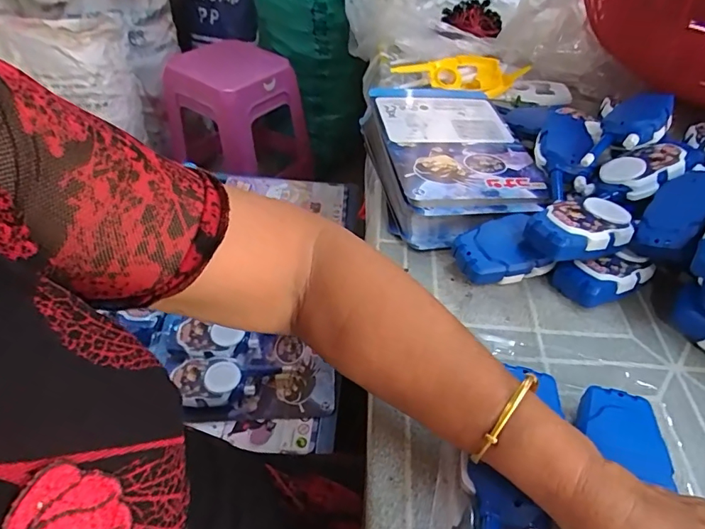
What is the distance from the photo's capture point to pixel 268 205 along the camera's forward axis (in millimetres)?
305

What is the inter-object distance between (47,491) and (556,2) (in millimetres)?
992

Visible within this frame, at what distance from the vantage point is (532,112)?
25.61 inches

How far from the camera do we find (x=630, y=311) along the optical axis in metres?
0.427

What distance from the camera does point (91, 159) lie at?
0.222m

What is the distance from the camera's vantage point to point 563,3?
832mm

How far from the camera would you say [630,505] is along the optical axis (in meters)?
0.224

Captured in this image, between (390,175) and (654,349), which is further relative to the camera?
(390,175)

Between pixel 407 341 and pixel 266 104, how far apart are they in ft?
4.189

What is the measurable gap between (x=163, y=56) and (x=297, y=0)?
48.1 cm

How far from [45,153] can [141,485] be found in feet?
0.465

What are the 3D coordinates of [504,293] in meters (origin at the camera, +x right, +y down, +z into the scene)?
(0.147, 0.028, 0.439)

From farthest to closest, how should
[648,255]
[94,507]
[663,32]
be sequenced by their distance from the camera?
[663,32], [648,255], [94,507]

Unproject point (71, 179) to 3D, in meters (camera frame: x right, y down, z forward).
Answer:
(-0.116, -0.036, 0.213)

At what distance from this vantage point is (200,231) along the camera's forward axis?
25.2cm

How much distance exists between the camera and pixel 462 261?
43.8 centimetres

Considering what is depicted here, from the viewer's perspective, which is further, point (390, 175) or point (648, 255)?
point (390, 175)

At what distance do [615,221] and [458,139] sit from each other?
223mm

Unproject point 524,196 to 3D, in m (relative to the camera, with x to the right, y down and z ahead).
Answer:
(0.185, -0.073, 0.486)

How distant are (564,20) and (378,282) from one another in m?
0.747

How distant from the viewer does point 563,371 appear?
0.378m

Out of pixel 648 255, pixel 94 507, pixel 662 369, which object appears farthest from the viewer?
pixel 648 255

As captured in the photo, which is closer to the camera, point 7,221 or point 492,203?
point 7,221
